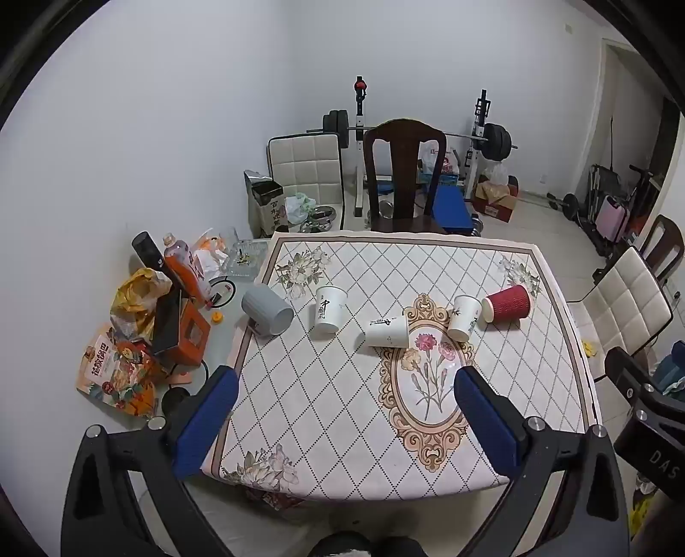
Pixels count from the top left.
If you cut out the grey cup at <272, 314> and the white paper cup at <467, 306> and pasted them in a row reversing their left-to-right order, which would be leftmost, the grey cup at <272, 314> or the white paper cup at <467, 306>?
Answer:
the white paper cup
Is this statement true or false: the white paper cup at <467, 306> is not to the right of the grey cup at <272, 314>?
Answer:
false
